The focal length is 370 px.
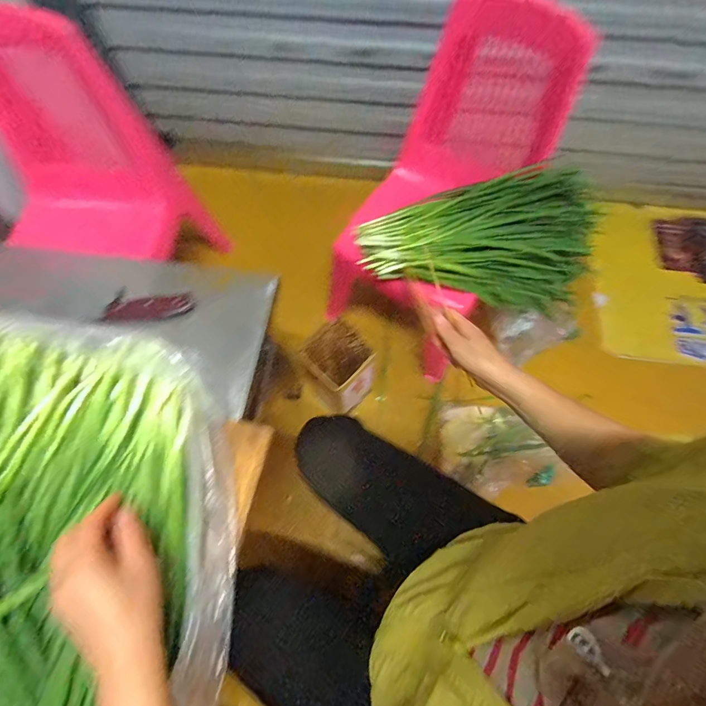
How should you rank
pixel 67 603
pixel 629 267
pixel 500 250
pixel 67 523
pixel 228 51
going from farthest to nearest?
pixel 228 51
pixel 629 267
pixel 500 250
pixel 67 523
pixel 67 603

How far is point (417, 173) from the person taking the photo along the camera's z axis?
109.9 cm

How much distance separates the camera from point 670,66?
2.351 feet

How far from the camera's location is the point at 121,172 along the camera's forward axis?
0.861 m

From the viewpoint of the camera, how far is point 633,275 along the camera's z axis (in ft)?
3.342

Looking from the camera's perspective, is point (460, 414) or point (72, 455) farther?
point (460, 414)

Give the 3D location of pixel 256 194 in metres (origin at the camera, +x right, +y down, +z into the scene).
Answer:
(-0.392, -0.643, 1.516)

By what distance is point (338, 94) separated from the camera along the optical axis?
1.103 m

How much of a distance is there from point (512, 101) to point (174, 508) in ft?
3.483

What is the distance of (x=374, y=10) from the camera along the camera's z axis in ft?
2.966

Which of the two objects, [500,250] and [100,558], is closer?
[100,558]

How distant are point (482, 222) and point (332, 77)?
73.1cm

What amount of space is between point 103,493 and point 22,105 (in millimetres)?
834

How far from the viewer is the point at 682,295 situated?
0.972m

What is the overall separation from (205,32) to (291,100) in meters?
0.303

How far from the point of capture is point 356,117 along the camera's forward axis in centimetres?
111.9

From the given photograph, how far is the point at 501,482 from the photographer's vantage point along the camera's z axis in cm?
86.6

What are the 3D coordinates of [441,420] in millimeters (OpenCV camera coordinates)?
(221, 168, 938)

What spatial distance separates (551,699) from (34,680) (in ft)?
1.342

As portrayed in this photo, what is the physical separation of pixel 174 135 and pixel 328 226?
0.613 m

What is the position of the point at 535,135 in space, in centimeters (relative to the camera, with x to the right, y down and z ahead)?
(46.0, -55.1, 94.7)

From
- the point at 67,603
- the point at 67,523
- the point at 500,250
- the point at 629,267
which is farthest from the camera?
the point at 629,267

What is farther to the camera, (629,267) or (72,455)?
(629,267)
